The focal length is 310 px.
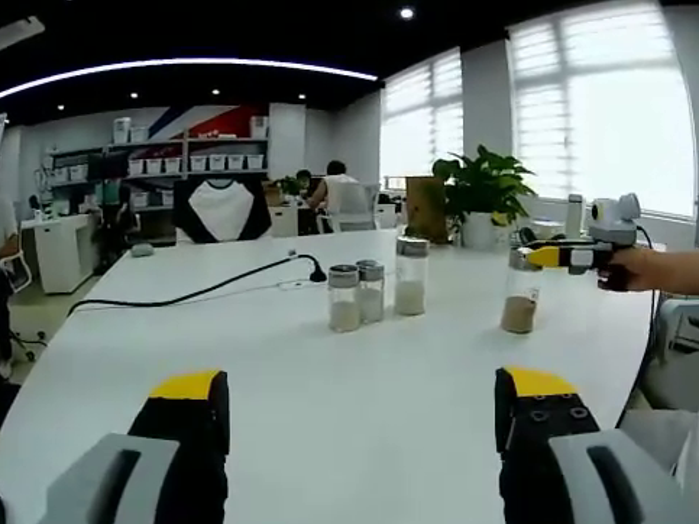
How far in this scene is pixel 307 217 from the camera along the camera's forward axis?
318.0cm

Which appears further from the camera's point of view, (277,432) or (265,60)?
(265,60)

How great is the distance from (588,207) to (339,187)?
7.183 ft

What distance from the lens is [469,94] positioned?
2641mm

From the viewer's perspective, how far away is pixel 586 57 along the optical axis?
142.4 cm

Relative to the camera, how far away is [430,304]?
52.2 centimetres

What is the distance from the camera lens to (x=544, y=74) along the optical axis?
6.056ft

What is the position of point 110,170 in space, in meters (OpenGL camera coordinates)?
(-2.901, 1.022, -2.688)

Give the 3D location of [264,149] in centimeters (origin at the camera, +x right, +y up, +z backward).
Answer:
(-149.7, 191.1, -485.2)

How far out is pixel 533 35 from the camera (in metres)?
1.793

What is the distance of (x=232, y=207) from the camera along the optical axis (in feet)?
4.231

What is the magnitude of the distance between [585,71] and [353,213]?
8.123ft

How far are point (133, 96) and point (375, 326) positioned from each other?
5.440 metres

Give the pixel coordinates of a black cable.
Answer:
[198, 293]

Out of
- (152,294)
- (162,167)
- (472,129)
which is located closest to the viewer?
(152,294)

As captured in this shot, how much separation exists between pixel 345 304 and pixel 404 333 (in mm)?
94

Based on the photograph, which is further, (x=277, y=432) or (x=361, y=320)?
(x=361, y=320)

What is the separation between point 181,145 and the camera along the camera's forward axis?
4.303 metres
